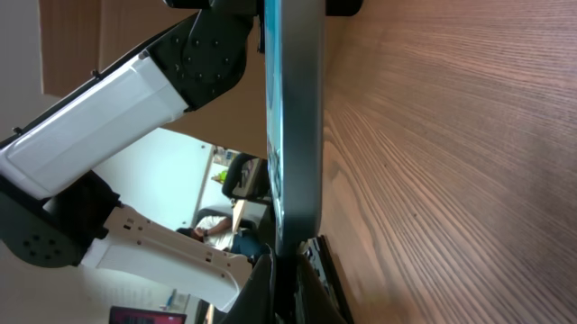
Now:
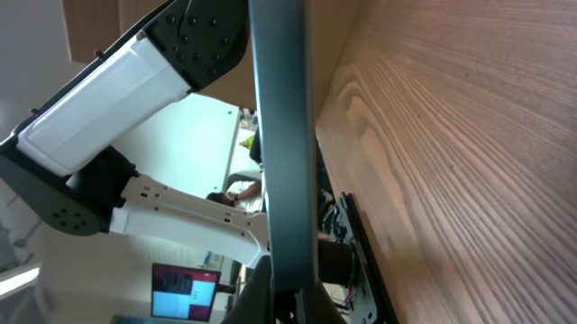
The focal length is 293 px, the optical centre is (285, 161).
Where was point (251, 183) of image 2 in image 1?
[222, 218]
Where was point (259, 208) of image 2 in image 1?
[229, 245]
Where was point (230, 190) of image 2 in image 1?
[199, 225]
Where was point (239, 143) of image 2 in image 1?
[211, 177]
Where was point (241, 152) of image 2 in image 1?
[212, 187]
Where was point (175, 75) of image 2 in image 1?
moved
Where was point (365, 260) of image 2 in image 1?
[337, 305]
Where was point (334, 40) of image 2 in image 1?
hidden
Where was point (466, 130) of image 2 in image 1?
[426, 183]
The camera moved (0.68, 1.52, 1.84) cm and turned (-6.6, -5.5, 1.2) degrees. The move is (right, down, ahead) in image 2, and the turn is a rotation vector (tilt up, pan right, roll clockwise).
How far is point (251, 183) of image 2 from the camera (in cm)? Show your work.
Match in image 1: (222, 218)
Lens distortion: small
Corrected for the turn = (222, 218) rotated by (6.6, 5.5, -1.2) degrees = (253, 184)
Disparity in x = 253 - 251 = 2 px, too small to triangulate
Depth by eye: about 251.3 cm
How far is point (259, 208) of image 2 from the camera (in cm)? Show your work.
Match in image 1: (229, 245)
Lens distortion: small
Corrected for the turn = (229, 245) rotated by (6.6, 5.5, -1.2) degrees = (260, 209)
Disparity in x = 260 - 259 = 1 px, too small to triangulate
Depth by eye: about 231.6 cm
